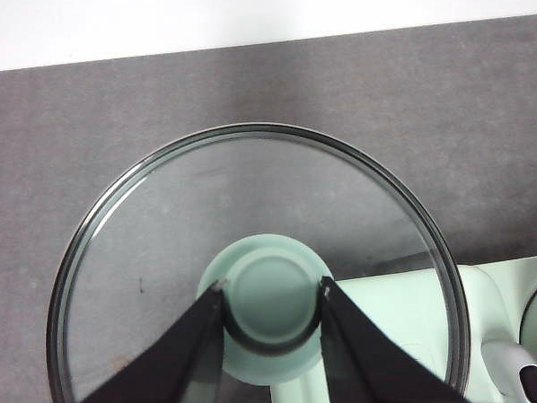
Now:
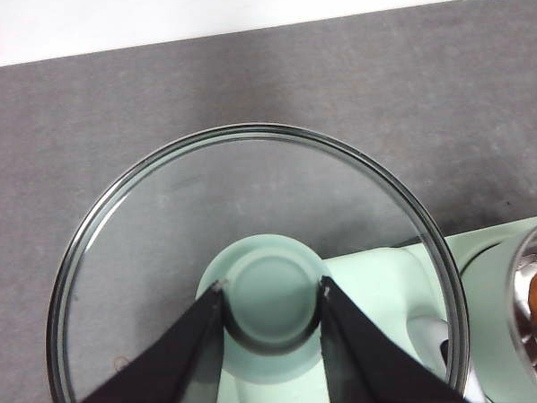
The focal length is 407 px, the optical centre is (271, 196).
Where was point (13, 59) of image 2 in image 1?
[87, 56]
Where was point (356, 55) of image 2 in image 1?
[423, 66]
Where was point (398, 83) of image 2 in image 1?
[465, 97]
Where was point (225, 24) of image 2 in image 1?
[292, 31]
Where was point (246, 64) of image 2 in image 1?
[311, 71]
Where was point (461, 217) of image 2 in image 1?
[528, 239]
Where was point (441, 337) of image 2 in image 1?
[518, 363]
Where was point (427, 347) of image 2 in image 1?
[505, 373]
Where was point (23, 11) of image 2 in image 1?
[104, 10]
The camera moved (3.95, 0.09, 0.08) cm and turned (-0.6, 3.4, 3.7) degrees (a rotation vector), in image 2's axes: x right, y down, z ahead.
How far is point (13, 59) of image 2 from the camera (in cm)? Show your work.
In image 1: (87, 56)
Lens distortion: small
Without the rotation = (87, 56) rotated by (0.6, -3.4, -3.7) degrees = (47, 60)
Shift in x = 47 - 13 = 34 px
Pixels from centre = 47 - 271 = -224 px
Depth = (focal length × move right - pixels from centre × move ahead) / shift = (407 × 3.95 - (-224) × 0.08) / 34 = (1607.65 - (-17.92)) / 34 = 1625.57 / 34 = 47.8 cm
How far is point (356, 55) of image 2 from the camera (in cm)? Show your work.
In image 1: (423, 66)
Lens distortion: small
Without the rotation = (423, 66) rotated by (0.6, -3.4, -3.7) degrees = (388, 55)
Shift in x = 388 - 356 = 32 px
Pixels from centre = 388 - 271 = 117 px
Depth = (focal length × move right - pixels from centre × move ahead) / shift = (407 × 3.95 - 117 × 0.08) / 32 = (1607.65 - 9.36) / 32 = 1598.29 / 32 = 49.9 cm
